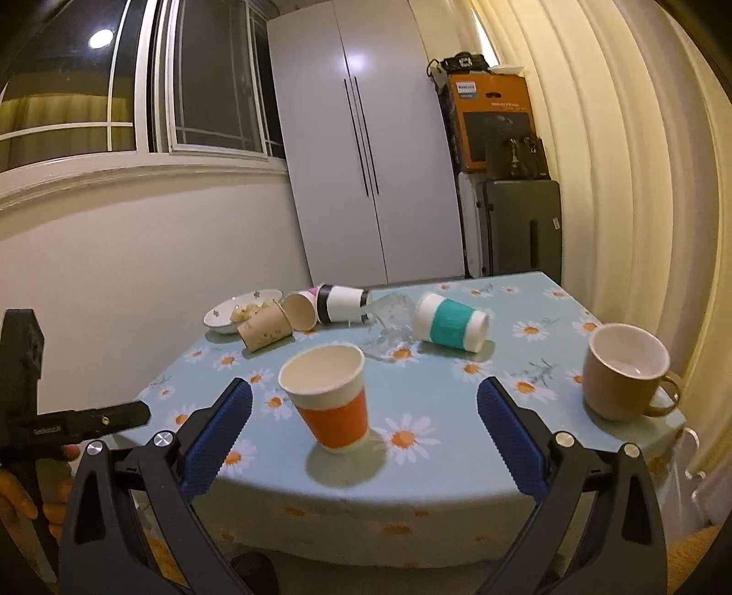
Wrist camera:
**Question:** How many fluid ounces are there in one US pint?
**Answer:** There are 16 US fluid ounces in one US pint.

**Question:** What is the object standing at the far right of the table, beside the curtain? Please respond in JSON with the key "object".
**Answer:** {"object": "brown mug"}

**Question:** distance from pixel (144, 260) to the desk @ (458, 485)? Report lengths in cm. Number only.
**Answer:** 92.1

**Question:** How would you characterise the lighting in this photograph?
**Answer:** The scene is lit by artificial indoor light with a warm tone.

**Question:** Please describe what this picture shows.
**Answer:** A gripper is positioned in front of a table with a daisy-patterned cloth, on which several cups and a bowl are arranged, with a tall cabinet and curtains in the background.

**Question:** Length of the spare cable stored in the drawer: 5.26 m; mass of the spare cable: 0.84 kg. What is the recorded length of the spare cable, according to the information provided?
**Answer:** 5.26 m

**Question:** How far away from the viewer does pixel (236, 102) sit? Report lengths in cm. Number only.
**Answer:** 113.1

**Question:** For this photo, is pixel (389, 275) or the desk @ (458, 485) closer to the camera?
**Answer:** desk @ (458, 485)

